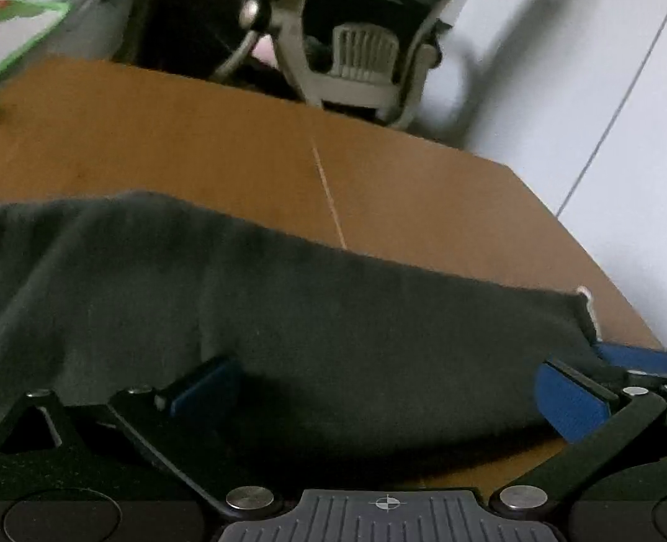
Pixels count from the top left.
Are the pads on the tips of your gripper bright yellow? No, the pads on my gripper tips are blue, not yellow.
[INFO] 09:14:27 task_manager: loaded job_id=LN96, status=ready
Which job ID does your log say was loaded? The log says job ID LN96 was loaded.
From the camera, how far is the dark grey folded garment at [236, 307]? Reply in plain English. 7.0 in.
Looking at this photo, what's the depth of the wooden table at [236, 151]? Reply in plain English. The camera is 12.5 in from the wooden table at [236, 151].
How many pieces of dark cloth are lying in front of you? There is one piece of dark cloth in front of me.
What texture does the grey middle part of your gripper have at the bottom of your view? It has a ribbed texture with raised parallel ridges.
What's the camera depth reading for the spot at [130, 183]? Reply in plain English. I'd say 9.6 in.
